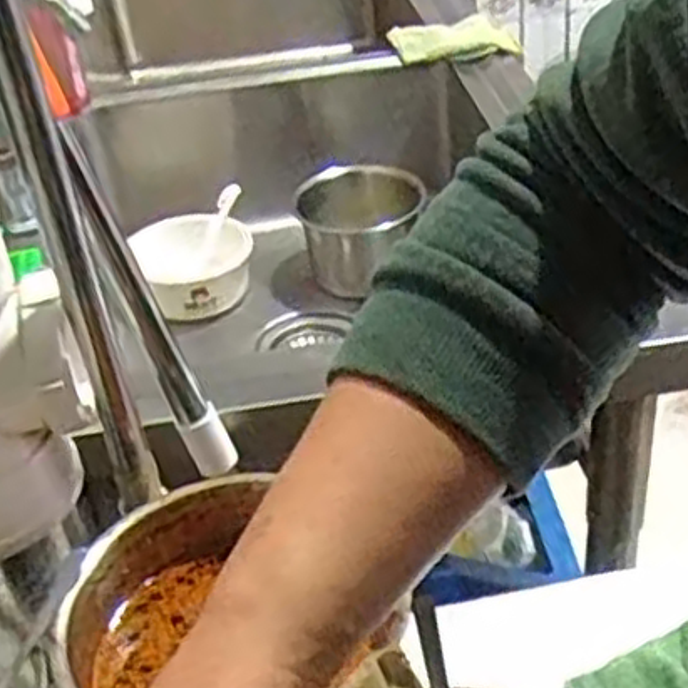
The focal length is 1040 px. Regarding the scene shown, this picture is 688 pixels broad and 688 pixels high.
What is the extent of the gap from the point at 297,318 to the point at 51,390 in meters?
0.554

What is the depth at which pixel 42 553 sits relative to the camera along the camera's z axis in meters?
0.612

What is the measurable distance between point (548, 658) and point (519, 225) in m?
1.519

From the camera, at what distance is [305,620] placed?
341 millimetres

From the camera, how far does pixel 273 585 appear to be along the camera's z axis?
34.6 centimetres

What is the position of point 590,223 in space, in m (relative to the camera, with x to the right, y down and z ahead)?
(0.091, -0.044, 0.381)

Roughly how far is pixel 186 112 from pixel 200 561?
27.39 inches

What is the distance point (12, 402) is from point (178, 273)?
568mm

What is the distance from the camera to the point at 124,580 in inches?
22.82

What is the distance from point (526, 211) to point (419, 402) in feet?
0.274

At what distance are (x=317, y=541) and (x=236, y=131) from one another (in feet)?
3.114

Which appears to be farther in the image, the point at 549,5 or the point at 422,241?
the point at 549,5

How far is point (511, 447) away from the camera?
390 millimetres

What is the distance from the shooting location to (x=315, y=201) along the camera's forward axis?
3.691 feet

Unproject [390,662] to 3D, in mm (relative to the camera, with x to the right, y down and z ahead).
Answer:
(15, 98, 321)

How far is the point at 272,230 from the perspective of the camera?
47.76 inches

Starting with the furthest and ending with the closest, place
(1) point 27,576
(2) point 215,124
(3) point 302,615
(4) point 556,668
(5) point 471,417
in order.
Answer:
(4) point 556,668, (2) point 215,124, (1) point 27,576, (5) point 471,417, (3) point 302,615

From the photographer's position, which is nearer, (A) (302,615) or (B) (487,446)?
(A) (302,615)

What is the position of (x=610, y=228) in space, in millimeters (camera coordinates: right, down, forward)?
(98, -42, 380)

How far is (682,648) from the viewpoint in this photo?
59.7 cm

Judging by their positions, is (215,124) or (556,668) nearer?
(215,124)

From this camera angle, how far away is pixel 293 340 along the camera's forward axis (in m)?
1.081

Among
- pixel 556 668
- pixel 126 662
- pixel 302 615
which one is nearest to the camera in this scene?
pixel 302 615
